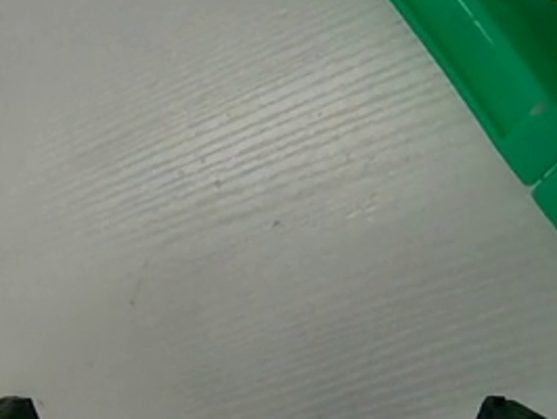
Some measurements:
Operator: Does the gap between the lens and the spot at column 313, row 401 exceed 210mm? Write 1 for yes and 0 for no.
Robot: 1
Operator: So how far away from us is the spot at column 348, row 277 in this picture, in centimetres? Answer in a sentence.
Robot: The distance from the camera to the spot at column 348, row 277 is 29.7cm.
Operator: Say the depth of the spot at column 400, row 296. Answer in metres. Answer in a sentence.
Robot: Along the camera's viewing axis, the spot at column 400, row 296 is 0.289m out.
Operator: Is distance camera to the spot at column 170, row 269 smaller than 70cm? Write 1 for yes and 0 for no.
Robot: 1
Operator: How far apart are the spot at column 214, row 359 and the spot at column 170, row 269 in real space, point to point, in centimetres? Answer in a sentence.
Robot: The straight-line distance between the spot at column 214, row 359 and the spot at column 170, row 269 is 4.0cm.
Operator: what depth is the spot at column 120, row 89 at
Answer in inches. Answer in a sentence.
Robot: The z-distance from the camera to the spot at column 120, row 89 is 13.4in.
